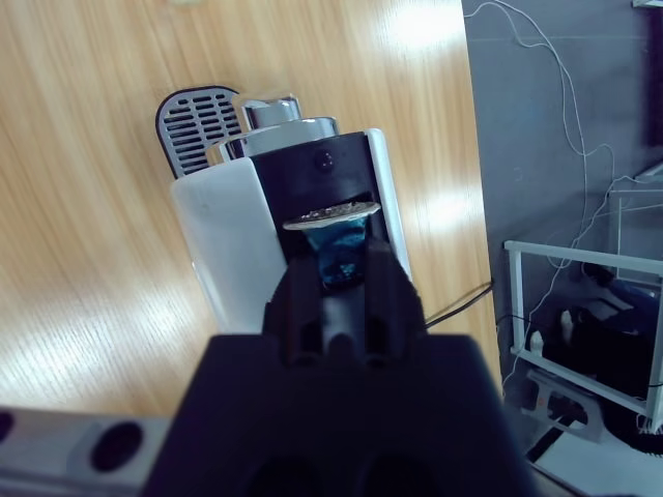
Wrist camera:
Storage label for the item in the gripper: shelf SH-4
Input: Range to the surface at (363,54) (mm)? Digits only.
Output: 349
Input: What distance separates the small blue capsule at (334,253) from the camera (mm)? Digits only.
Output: 112
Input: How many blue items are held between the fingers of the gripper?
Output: One blue item.
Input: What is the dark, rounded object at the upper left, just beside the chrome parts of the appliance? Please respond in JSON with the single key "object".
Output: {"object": "slotted drip tray"}
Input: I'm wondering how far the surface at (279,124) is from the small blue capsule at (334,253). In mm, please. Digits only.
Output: 66
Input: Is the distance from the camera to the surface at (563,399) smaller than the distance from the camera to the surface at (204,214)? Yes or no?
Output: no
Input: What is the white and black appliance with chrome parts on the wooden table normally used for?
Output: It is normally used for brewing coffee.
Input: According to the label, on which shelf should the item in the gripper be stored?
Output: The item should be stored on shelf SH-4.
